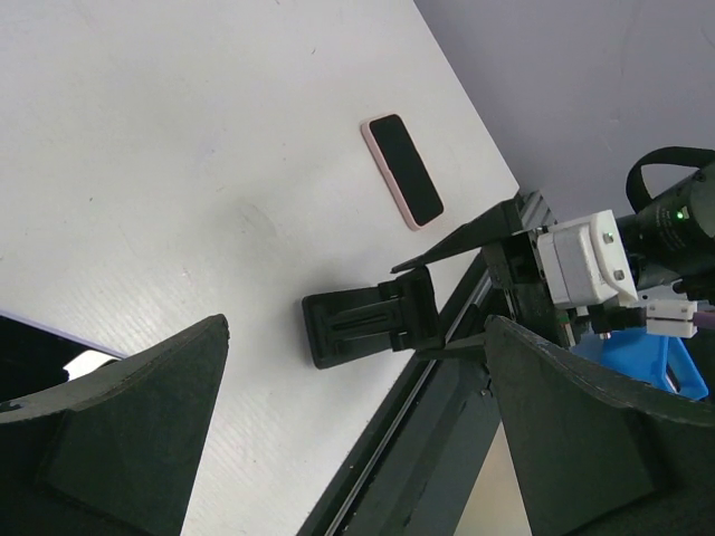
How long is the phone at [385, 134] in actual size (inches)? -> At full length, the phone at [385, 134] measures close to 5.7 inches.
What's the depth to the phone at [385, 134] (inches)? -> The depth of the phone at [385, 134] is 21.7 inches.
